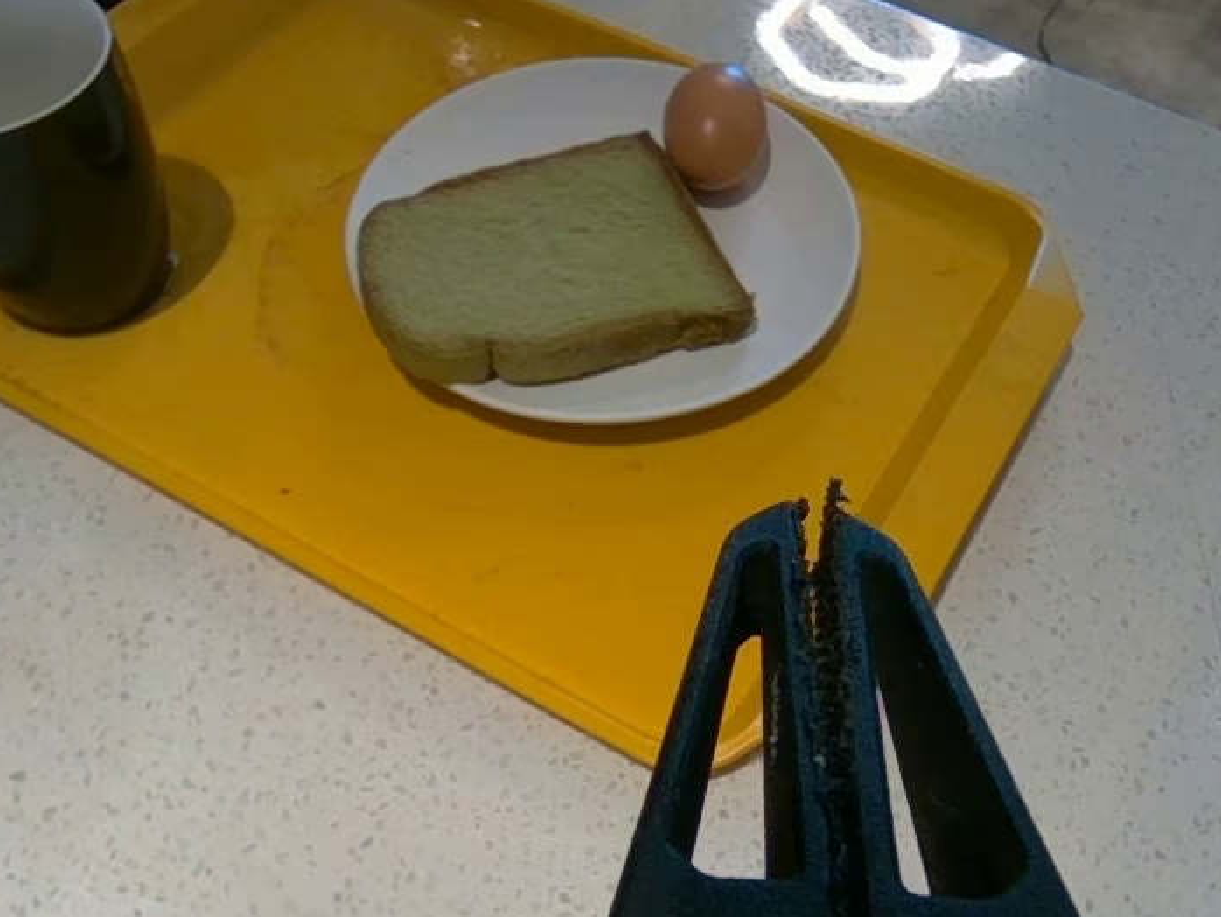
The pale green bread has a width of 13 centimeters.
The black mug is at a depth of 35 centimeters.
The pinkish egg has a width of 4 centimeters.
